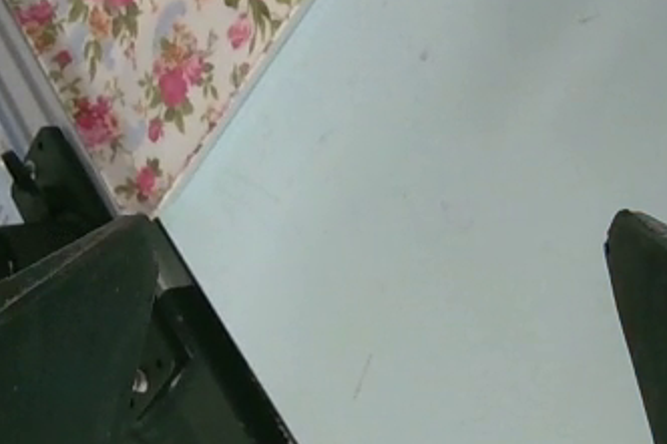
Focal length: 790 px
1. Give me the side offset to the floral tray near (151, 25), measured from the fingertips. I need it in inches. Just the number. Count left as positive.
5.4
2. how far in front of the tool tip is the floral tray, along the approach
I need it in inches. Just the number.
10.5
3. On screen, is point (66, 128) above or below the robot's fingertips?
above
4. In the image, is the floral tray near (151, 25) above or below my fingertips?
above
